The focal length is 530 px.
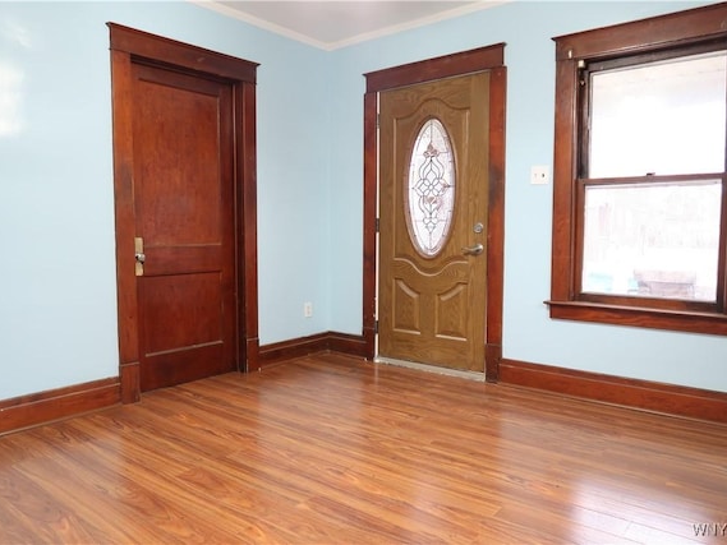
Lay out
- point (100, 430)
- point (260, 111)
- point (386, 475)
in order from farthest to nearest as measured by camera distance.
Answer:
point (260, 111), point (100, 430), point (386, 475)

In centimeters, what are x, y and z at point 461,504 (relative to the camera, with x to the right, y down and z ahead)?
(37, 87, 199)

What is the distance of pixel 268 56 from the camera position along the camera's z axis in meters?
3.93

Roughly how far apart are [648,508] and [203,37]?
3.54 metres

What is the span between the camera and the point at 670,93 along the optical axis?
2988 mm

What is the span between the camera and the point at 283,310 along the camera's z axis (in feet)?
13.6

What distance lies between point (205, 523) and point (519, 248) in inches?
98.6

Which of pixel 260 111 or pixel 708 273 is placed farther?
pixel 260 111

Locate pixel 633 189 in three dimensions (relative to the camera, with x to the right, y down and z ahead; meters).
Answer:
(1.58, -0.49, 3.13)

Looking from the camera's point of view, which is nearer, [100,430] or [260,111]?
[100,430]

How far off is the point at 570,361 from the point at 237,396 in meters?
2.09

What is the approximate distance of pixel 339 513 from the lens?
1.92 metres

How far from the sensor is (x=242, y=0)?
3476 millimetres

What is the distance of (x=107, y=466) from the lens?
2.28 m

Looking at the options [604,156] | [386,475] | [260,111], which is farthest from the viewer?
[260,111]

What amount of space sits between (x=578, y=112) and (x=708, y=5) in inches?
31.3

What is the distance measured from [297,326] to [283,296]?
0.28 metres

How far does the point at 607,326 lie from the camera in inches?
125

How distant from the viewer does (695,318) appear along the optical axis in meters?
2.88

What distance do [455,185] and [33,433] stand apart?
2.92m

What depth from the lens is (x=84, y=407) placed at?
9.63 feet

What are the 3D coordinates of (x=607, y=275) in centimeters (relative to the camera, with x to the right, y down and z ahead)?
(149, 2, 325)

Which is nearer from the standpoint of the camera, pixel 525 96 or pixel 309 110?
pixel 525 96
